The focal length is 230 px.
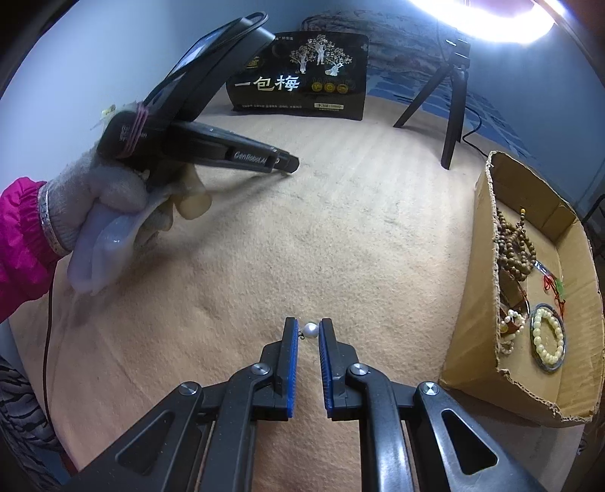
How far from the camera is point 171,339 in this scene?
14.2cm

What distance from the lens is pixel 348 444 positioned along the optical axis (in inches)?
4.17

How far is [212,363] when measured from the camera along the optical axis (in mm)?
134

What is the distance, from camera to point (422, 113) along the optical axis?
0.36 meters

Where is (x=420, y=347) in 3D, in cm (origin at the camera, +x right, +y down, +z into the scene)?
(7.9, 5.7, 13.7)

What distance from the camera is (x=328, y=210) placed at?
8.03 inches

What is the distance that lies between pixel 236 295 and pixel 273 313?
30mm

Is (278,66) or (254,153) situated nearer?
(254,153)

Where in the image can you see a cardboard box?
[482,242]

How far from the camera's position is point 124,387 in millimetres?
118

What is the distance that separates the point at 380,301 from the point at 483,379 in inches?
3.55

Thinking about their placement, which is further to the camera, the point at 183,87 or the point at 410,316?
the point at 410,316

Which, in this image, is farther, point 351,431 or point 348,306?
point 348,306

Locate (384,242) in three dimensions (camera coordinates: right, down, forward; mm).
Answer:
(66, -17, 184)

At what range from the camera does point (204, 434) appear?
6.1cm

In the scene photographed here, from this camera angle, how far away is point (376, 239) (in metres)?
0.18

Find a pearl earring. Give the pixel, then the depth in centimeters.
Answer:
[310, 330], 13.9 centimeters

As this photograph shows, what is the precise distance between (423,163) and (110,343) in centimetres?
39.3

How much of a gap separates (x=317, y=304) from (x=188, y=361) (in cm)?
9.8
